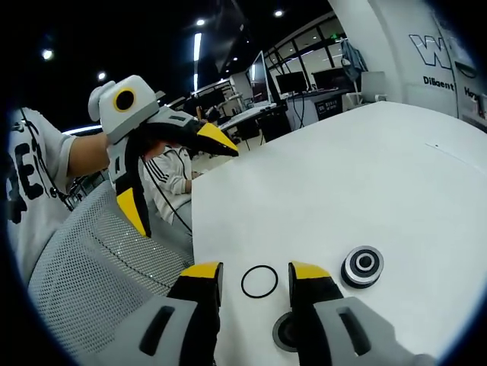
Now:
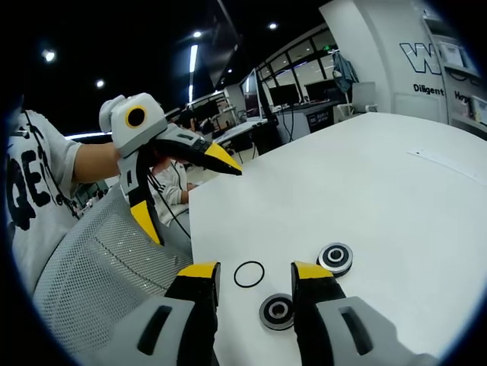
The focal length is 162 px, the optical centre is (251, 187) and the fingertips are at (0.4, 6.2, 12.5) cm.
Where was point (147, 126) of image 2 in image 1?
[136, 110]
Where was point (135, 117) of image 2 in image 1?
[124, 101]
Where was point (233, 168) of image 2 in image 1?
[230, 149]
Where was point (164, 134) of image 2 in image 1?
[156, 117]
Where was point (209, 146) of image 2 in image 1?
[203, 126]
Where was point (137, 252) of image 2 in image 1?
[134, 247]
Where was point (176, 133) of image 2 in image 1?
[168, 115]
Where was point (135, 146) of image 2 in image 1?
[125, 131]
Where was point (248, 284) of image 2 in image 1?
[258, 294]
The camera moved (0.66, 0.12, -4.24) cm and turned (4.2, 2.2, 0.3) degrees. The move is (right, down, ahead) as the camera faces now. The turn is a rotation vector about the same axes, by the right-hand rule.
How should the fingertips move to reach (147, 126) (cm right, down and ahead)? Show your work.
Match in image 1: (136, 110)
Lens distortion: too large to triangulate
Depth: about 16.2 cm
Right of the camera: about -13.1 cm
Down from the camera: about -7.6 cm
Offset = (right, down, depth) - fingertips = (-13.1, -7.6, 16.2) - (0.4, 6.2, 12.5) = (-13.5, -13.8, 3.7) cm
Between the fingers? no
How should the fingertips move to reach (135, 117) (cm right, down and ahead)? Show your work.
Match in image 1: (124, 101)
Lens distortion: too large to triangulate
Depth: about 14.3 cm
Right of the camera: about -13.8 cm
Down from the camera: about -8.4 cm
Offset = (right, down, depth) - fingertips = (-13.8, -8.4, 14.3) - (0.4, 6.2, 12.5) = (-14.2, -14.6, 1.8) cm
Between the fingers? no
